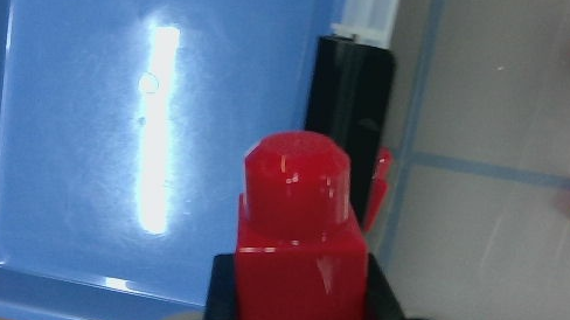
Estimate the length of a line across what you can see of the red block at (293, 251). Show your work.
Real size ~ 3.2 cm
Opposite edges: (236, 251), (366, 251)
Apparent size = 366 - 236 = 130 px
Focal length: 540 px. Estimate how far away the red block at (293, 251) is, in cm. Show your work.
Depth = focal length * real size / apparent size = 540 * 3.2 / 130 = 13.3 cm
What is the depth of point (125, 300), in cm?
42.5
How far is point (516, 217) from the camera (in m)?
0.402
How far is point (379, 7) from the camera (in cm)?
21.3
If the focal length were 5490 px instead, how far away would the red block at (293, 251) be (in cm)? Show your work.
Depth = focal length * real size / apparent size = 5490 * 3.2 / 130 = 135.1 cm
